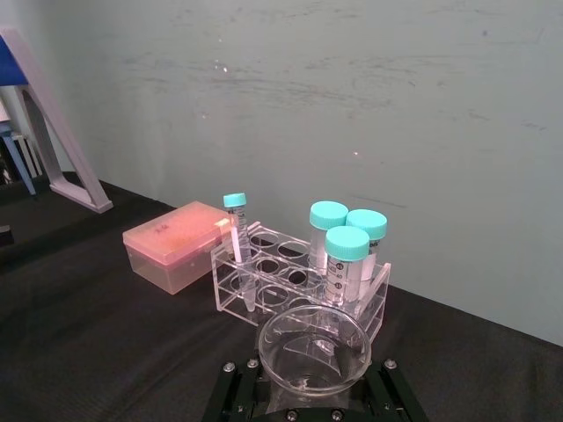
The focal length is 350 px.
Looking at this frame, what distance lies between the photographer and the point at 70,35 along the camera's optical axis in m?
1.06

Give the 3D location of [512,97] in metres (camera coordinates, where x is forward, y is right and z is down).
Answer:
(0.510, 0.345, -0.171)

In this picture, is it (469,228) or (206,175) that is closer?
(469,228)

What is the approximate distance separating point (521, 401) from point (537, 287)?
1.292 feet

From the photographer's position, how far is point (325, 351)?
15.0cm

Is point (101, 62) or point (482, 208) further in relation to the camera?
point (101, 62)

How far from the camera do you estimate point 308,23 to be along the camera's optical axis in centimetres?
63.6

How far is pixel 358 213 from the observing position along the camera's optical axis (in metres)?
0.30

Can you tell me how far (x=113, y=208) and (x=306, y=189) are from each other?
1.312 ft

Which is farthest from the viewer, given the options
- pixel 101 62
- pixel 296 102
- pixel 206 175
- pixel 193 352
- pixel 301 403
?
pixel 101 62

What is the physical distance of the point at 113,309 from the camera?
378mm

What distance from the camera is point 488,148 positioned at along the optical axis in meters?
0.55

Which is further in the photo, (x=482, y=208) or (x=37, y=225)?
(x=482, y=208)

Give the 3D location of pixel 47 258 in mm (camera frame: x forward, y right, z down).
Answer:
(463, -314, 64)

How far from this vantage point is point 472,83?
53.1 centimetres

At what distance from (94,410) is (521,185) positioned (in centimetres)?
63.4

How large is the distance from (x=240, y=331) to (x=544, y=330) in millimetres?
584

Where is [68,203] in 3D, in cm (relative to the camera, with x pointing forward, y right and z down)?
(61.1, -37.8, -1.5)

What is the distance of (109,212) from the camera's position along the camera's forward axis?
58.5cm

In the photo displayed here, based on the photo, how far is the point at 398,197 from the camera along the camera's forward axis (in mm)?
671

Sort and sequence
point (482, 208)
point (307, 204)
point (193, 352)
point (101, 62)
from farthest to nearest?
point (101, 62), point (307, 204), point (482, 208), point (193, 352)

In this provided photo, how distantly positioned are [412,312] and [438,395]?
9.0 centimetres

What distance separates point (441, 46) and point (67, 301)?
0.63 meters
